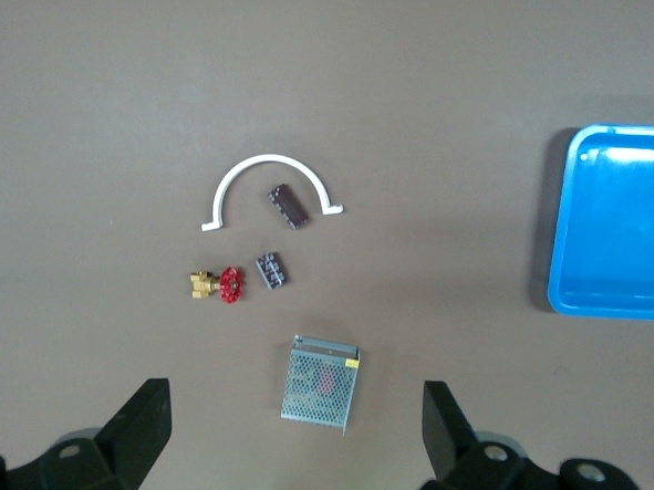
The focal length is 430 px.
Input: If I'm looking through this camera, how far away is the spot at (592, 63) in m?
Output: 0.575
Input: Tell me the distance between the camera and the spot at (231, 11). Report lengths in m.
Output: 0.572
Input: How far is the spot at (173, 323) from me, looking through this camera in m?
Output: 0.654
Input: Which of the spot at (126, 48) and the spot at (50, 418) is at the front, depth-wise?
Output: spot at (126, 48)
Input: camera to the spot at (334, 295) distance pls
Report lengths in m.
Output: 0.640
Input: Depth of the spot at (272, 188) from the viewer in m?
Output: 0.614
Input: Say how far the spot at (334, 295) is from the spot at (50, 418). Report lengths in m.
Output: 0.507
